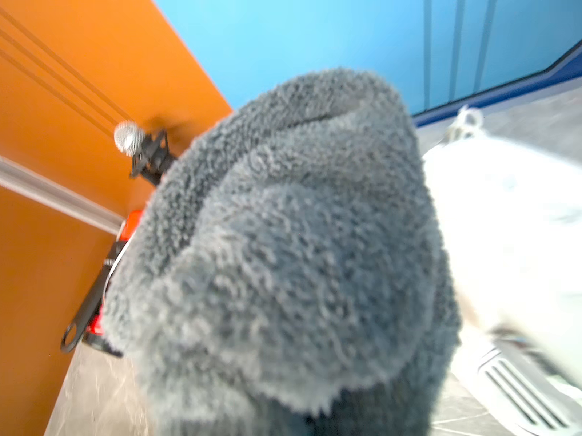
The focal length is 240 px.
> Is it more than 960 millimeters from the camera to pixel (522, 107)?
No.
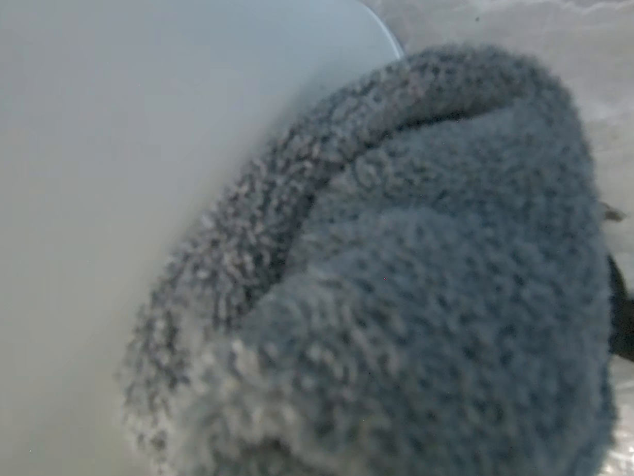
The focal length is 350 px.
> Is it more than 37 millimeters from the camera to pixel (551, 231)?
Yes.
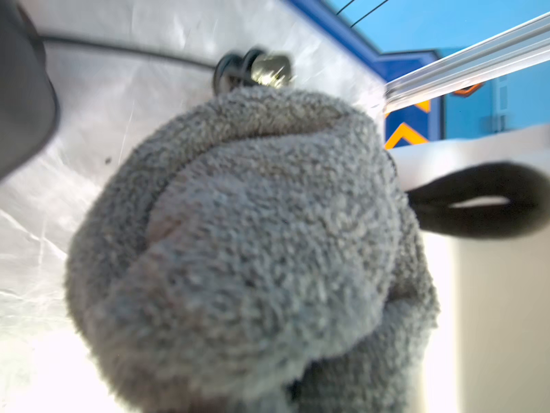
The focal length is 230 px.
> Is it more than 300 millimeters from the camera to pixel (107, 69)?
No.
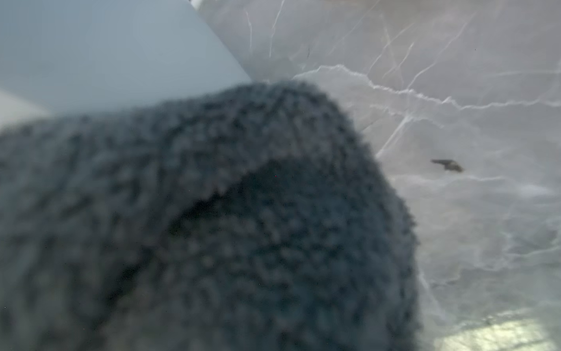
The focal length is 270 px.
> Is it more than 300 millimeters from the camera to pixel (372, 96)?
No.
